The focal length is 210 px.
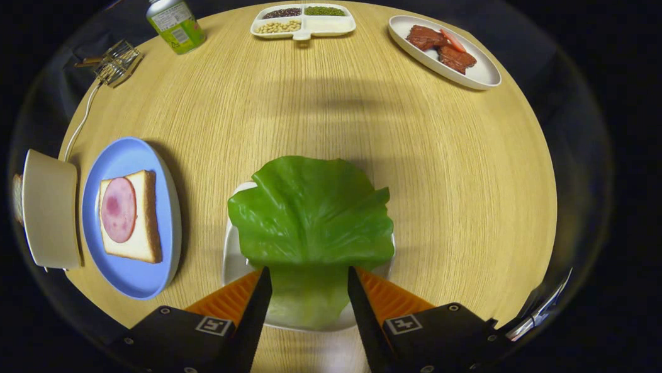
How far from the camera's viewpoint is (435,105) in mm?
200

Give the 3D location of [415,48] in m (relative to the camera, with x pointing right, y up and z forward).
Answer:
(0.107, 0.188, 0.177)

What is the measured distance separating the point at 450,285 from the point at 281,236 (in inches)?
7.11

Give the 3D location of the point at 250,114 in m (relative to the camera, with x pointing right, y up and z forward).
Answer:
(-0.082, 0.087, 0.191)

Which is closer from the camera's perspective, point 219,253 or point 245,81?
point 219,253

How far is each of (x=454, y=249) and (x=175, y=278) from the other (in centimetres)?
29.5

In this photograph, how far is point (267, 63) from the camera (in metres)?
0.20

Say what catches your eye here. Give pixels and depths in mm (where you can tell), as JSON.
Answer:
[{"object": "green can", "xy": [175, 21]}, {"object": "bread slice", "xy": [17, 197]}, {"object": "small wire rack", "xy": [116, 62]}, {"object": "blue plate", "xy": [154, 268], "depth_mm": 144}, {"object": "cream toaster", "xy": [50, 208]}, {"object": "small white tray", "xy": [231, 256], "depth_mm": 156}]

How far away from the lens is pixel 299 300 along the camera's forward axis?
0.443 feet

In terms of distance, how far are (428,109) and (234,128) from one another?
211 millimetres

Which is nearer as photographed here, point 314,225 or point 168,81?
point 314,225

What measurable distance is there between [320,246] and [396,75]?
8.91 inches

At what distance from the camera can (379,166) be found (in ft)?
0.61

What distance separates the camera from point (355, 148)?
0.19 metres

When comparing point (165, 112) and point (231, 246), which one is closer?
point (231, 246)

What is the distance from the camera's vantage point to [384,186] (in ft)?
0.59

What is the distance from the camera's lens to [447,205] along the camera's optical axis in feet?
0.59

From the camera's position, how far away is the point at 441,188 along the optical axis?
0.600 ft
